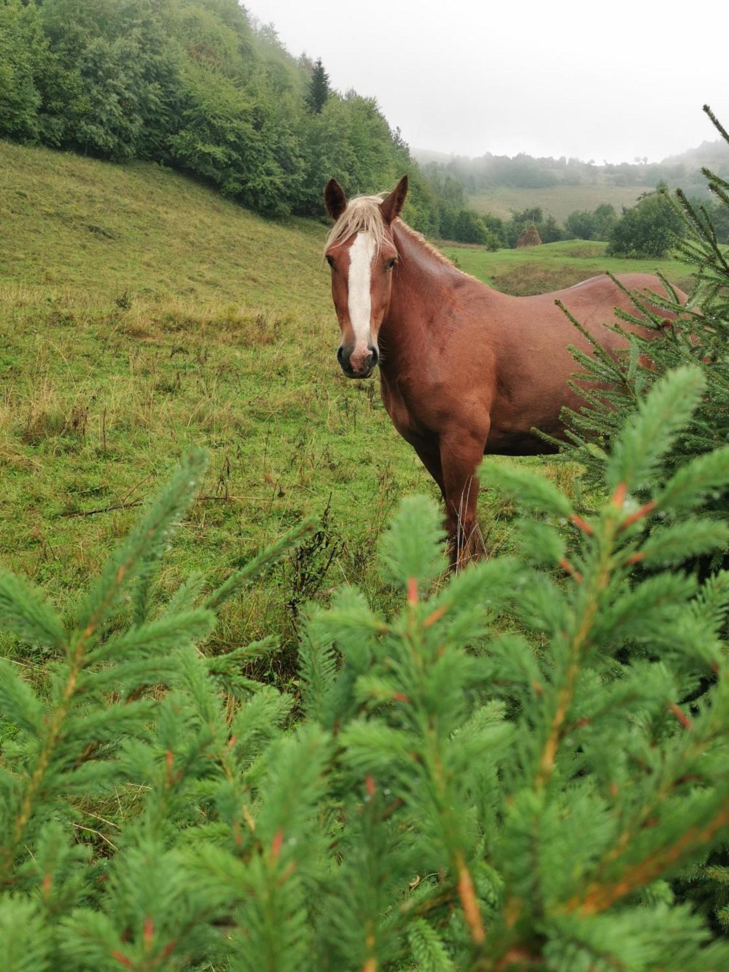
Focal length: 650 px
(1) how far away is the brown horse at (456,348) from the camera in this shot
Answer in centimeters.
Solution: Approximately 221 centimeters.
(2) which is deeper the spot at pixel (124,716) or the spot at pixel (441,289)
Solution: Looks like the spot at pixel (441,289).
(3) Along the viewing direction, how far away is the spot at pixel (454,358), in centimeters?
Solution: It's about 219 centimeters away.
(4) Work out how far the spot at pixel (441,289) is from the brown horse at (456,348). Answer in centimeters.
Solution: It's about 24 centimeters.
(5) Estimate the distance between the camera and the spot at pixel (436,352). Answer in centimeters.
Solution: Looks like 219 centimeters.
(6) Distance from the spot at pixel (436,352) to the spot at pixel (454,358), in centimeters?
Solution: approx 6 centimeters
